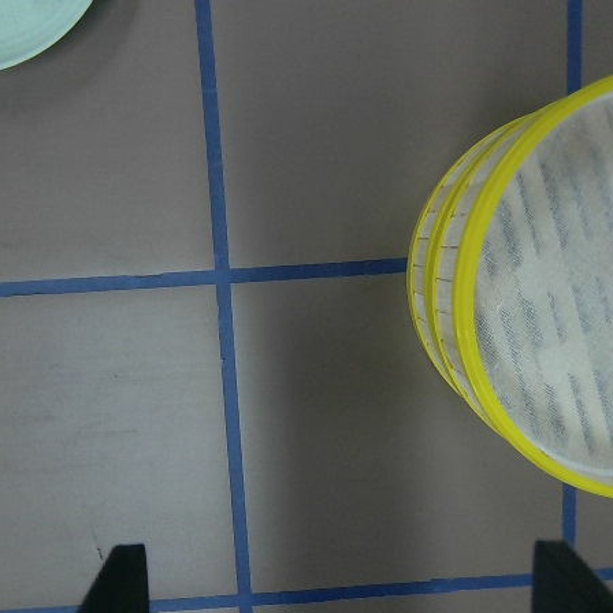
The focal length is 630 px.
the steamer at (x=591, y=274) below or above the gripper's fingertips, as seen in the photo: Above.
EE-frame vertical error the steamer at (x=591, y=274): Up 3 inches.
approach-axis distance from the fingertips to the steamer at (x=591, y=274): 8 inches.
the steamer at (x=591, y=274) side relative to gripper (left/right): Right.
